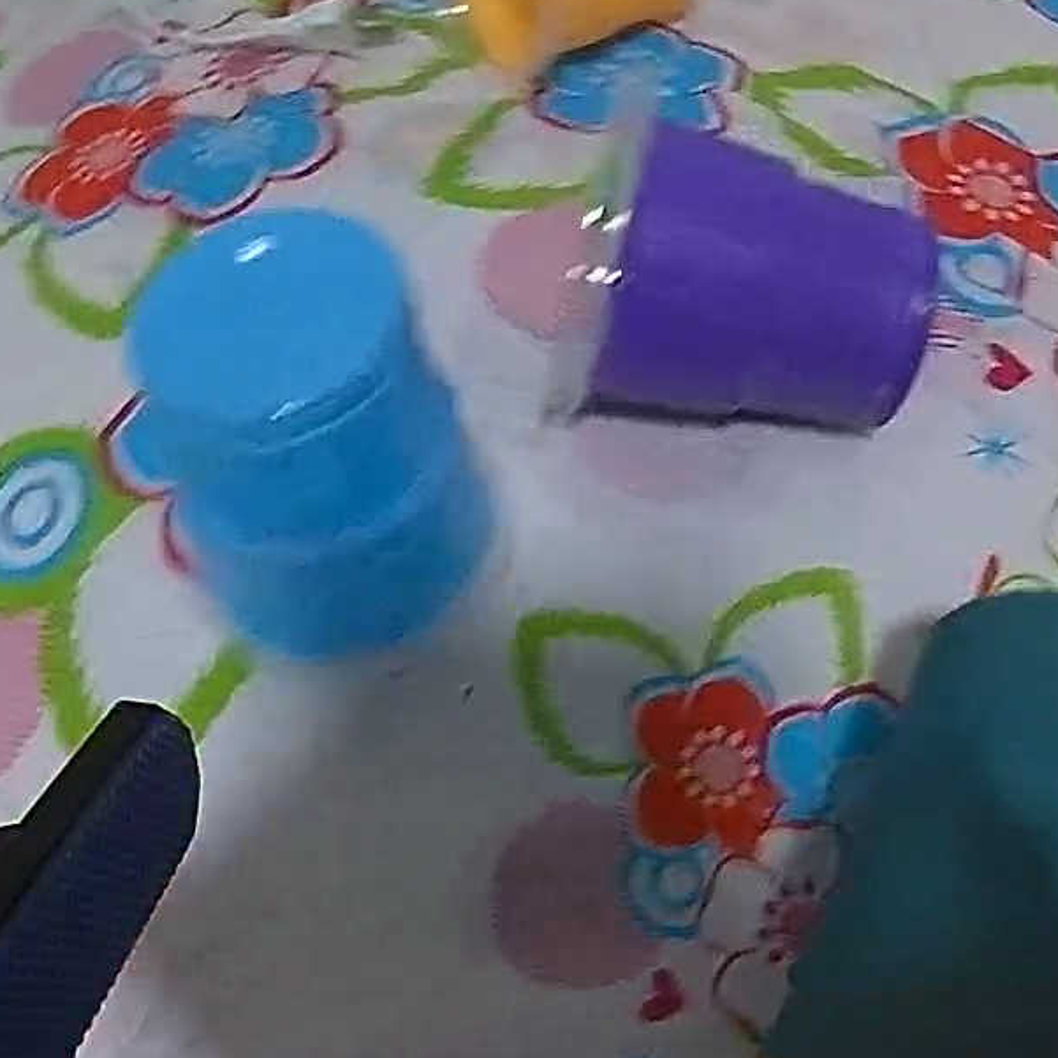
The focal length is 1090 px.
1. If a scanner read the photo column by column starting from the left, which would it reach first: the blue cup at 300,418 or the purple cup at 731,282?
the blue cup
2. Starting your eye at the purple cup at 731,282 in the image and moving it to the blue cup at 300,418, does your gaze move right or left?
left
